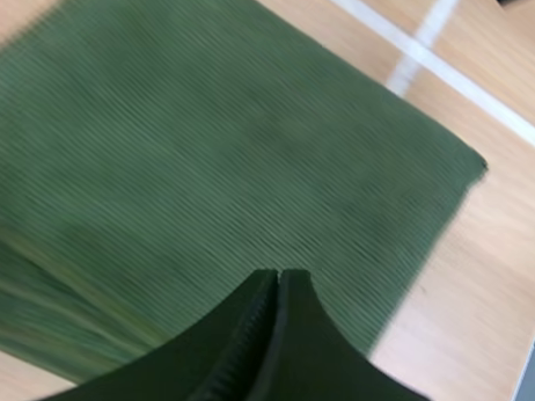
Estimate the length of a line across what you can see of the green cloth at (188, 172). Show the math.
Actual span: about 18.3 cm
Edge pixels: (61, 374), (283, 22)
Span in pixels = sqrt((283 - 61)^2 + (374 - 22)^2) = 416 px
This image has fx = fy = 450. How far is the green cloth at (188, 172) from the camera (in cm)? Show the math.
Depth = focal length * actual span / span in pixels = 450 * 18.3 / 416 = 19.8 cm
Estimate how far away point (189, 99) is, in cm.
20.8
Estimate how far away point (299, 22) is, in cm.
25.6
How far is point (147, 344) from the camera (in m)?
0.177
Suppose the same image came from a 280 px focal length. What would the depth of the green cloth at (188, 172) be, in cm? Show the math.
Depth = focal length * actual span / span in pixels = 280 * 18.3 / 416 = 12.3 cm
